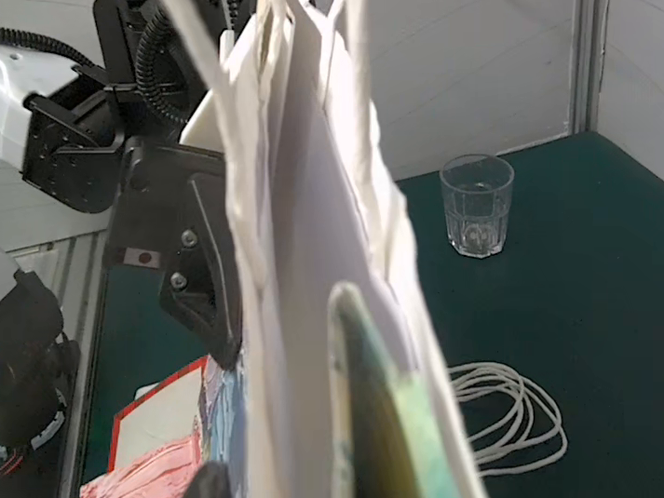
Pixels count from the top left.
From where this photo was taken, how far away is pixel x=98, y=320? 73.7 centimeters
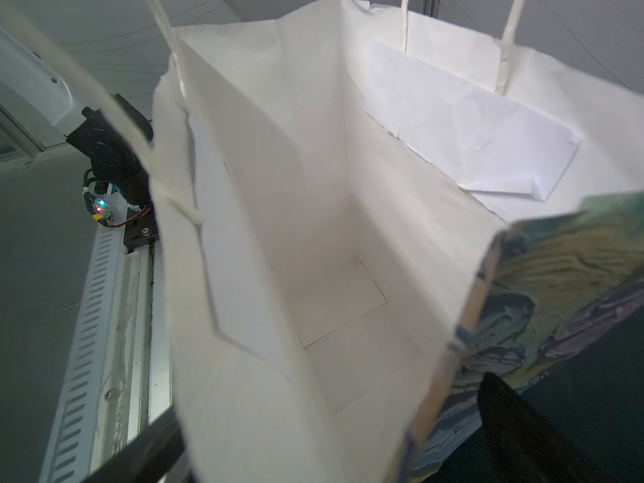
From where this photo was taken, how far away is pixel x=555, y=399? 24.6 centimeters
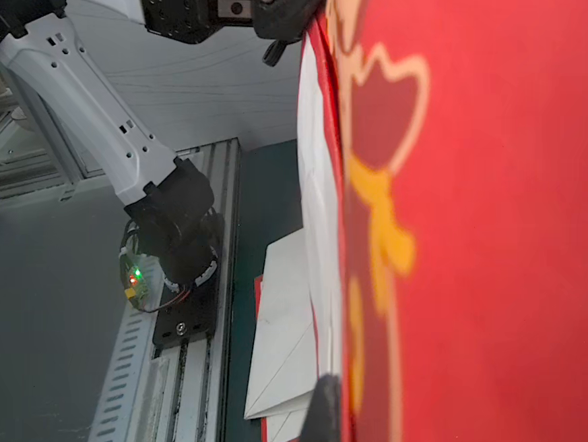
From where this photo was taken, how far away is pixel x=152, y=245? 55.5 centimeters
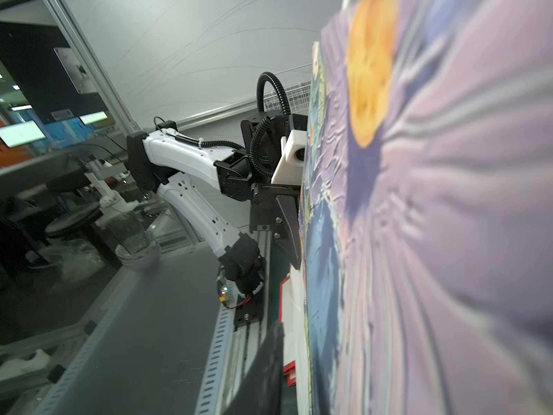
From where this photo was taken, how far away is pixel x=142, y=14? 63.3 centimeters
